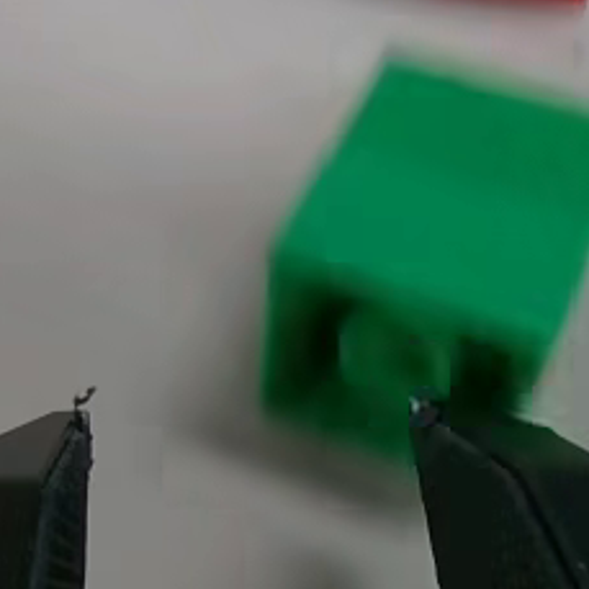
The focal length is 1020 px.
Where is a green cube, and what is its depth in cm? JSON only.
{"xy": [433, 250], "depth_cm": 10.3}
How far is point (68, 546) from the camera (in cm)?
8.5
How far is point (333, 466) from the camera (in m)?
0.12
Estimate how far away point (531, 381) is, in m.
0.10
